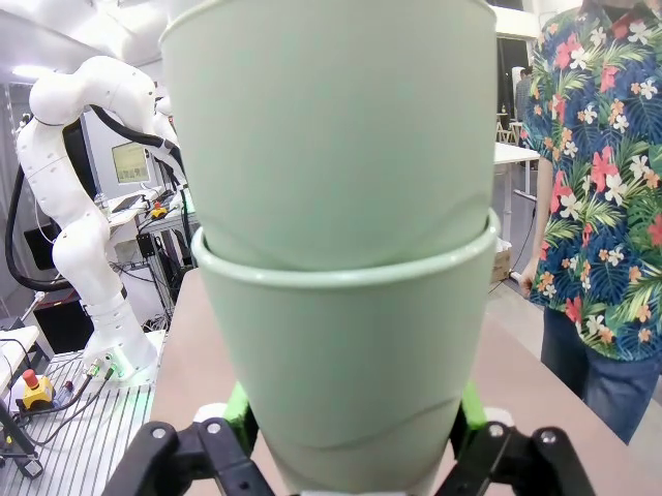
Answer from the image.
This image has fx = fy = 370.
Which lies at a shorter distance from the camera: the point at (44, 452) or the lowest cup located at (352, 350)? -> The lowest cup located at (352, 350).
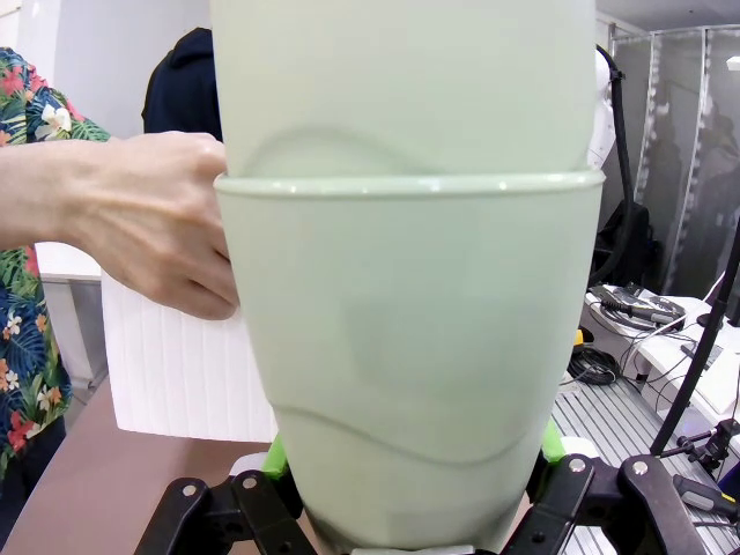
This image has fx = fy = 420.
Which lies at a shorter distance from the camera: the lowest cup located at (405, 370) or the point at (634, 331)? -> The lowest cup located at (405, 370).
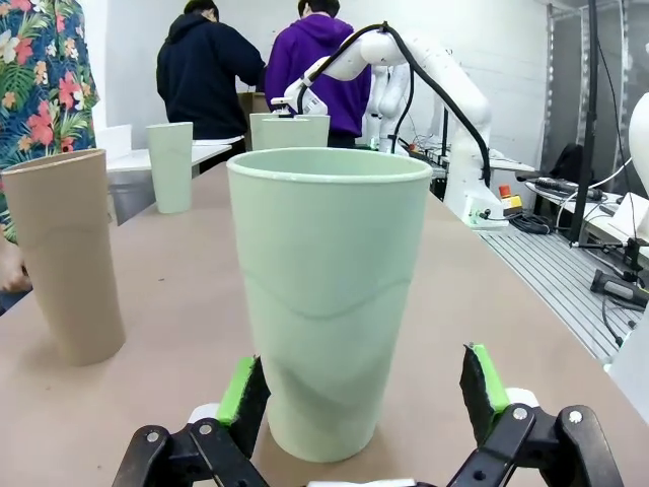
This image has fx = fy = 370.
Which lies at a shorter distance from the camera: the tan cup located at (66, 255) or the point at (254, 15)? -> The tan cup located at (66, 255).
